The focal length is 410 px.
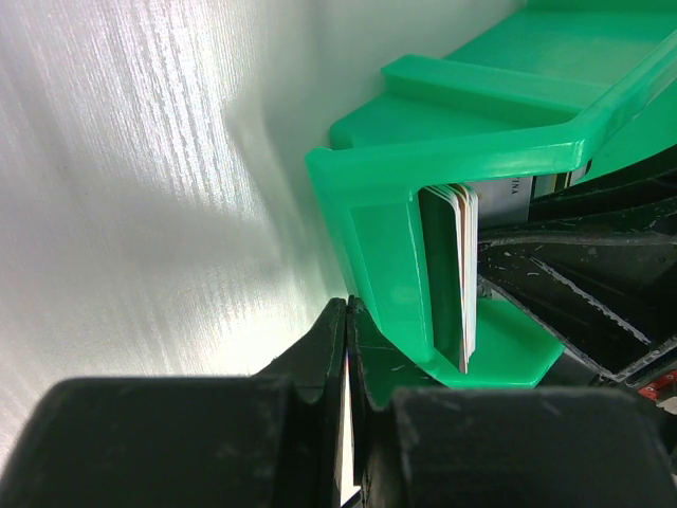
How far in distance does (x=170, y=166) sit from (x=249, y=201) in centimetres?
2.8

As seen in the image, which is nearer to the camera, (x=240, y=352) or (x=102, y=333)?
(x=102, y=333)

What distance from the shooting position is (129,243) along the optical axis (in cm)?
11.3

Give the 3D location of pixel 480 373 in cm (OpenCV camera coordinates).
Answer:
(5.7, 4.9, 17.2)

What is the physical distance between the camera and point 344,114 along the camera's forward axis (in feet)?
0.47

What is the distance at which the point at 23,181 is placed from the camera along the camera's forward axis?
0.09 meters

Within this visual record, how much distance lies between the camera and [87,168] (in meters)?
0.10

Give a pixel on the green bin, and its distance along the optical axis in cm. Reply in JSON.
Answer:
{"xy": [376, 233], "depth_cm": 12.2}

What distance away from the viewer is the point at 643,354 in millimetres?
137

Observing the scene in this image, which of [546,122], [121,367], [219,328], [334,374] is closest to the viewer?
[334,374]

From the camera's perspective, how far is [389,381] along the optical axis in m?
0.07

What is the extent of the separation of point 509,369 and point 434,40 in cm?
13.6

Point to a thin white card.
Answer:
[343,466]

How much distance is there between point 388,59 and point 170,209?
0.09 metres

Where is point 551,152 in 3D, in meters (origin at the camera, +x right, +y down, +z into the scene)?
(0.047, -0.023, 0.092)

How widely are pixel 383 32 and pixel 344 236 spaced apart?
7.3 cm

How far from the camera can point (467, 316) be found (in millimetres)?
145

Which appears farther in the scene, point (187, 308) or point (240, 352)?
point (240, 352)

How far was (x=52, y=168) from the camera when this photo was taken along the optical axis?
0.09 meters
